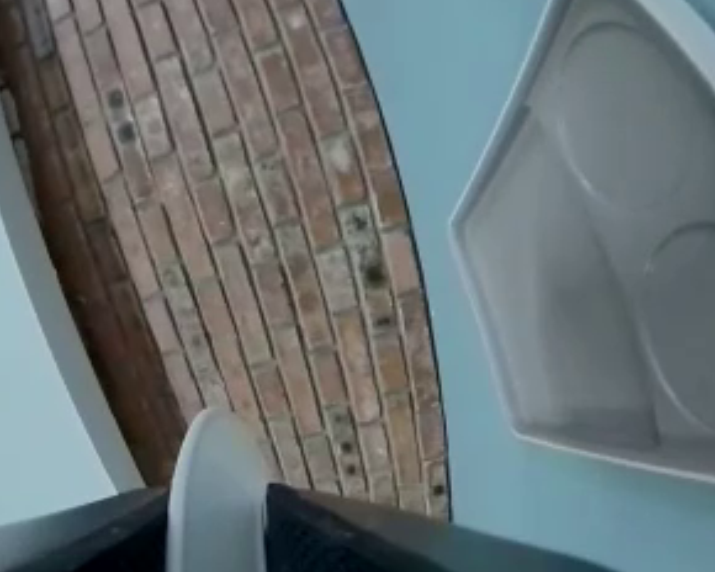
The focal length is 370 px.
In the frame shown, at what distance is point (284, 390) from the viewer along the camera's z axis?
714 mm

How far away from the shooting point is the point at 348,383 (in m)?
0.727

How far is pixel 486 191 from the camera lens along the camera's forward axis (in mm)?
333

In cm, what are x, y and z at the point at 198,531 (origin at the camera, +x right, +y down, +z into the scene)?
(-4.0, 6.9, 8.5)

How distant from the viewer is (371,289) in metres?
0.690

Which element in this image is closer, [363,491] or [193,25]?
[193,25]

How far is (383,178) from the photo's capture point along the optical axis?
0.652 meters

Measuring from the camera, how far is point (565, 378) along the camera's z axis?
27.1cm

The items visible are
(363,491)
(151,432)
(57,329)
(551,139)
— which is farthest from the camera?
(363,491)

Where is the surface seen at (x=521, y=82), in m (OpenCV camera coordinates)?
(0.106, -0.123, 0.224)

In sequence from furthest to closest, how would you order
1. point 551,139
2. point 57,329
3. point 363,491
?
point 363,491 > point 57,329 > point 551,139

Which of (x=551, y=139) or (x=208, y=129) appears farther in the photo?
(x=208, y=129)

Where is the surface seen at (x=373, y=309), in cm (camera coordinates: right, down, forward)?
(3.0, 4.2, 69.9)

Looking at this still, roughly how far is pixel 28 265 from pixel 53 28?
19.46 inches

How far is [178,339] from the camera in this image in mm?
664

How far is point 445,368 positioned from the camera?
27.79 inches

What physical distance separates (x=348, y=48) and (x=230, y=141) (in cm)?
26.1

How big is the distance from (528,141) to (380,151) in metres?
0.422

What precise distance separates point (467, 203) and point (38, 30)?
2.779 ft

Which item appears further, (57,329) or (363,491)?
(363,491)

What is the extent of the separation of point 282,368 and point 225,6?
68.2 cm

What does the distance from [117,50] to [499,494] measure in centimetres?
98.3

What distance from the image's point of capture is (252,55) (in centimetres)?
57.8
